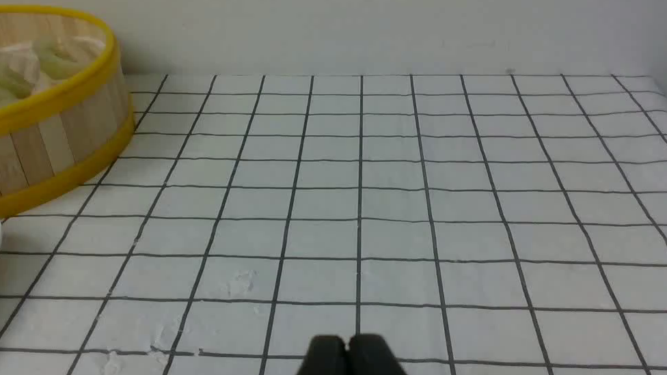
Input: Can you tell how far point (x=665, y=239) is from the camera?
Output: 0.378 m
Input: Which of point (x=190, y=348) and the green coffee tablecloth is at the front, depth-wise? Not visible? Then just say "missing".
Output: missing
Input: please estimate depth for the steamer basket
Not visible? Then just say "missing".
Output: 0.381 m
